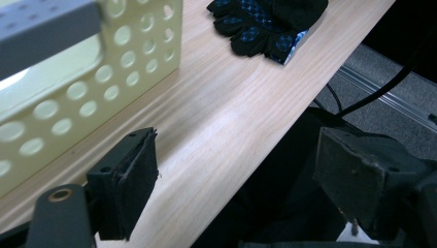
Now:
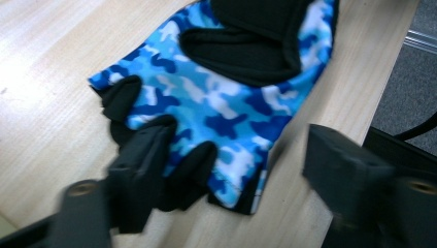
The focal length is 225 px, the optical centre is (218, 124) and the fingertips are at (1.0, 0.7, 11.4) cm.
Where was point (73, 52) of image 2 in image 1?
out of view
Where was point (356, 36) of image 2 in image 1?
[339, 13]
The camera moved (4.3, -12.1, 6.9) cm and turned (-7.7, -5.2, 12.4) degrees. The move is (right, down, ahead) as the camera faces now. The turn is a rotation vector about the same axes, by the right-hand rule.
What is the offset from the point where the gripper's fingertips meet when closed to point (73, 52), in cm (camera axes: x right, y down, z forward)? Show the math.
In image 1: out of view, so can't triangulate
Depth by eye ≈ 14.3 cm
Right of the camera = (x − centre x) × depth / focal length = (73 − 218) × 14.3 / 225 = -9.2 cm
Down from the camera = (y − centre y) × depth / focal length = (52 − 124) × 14.3 / 225 = -4.6 cm
From the fingertips = (right, down, depth) − fingertips = (-9.2, -4.6, 14.3) − (1.0, 0.7, 11.4) = (-10.2, -5.3, 2.9) cm
Is that point where the fingertips would close? no
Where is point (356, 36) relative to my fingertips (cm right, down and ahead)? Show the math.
In image 1: (339, 13)
Lens distortion: small
With the camera's turn undone = (339, 13) rotated by (7.7, 5.2, -12.4) degrees = (345, -65)
Disparity in y = -65 − 36 = -101 px
Pixels from centre = -65 − 124 = -189 px
Depth = (focal length × move down − pixels from centre × move ahead) / disparity = (225 × (-12.1) − (-189) × 6.9) / (-101) = (-2722.5 − (-1304.1)) / (-101) = -1418.4 / (-101) = 14.0 cm
Right of the camera = (x − centre x) × depth / focal length = (356 − 218) × 14.0 / 225 = 8.6 cm
Down from the camera = (y − centre y) × depth / focal length = (36 − 124) × 14.0 / 225 = -5.5 cm
From the fingertips = (right, down, depth) − fingertips = (8.6, -5.5, 14.0) − (1.0, 0.7, 11.4) = (7.6, -6.2, 2.6) cm
Is that point where the fingertips would close? no
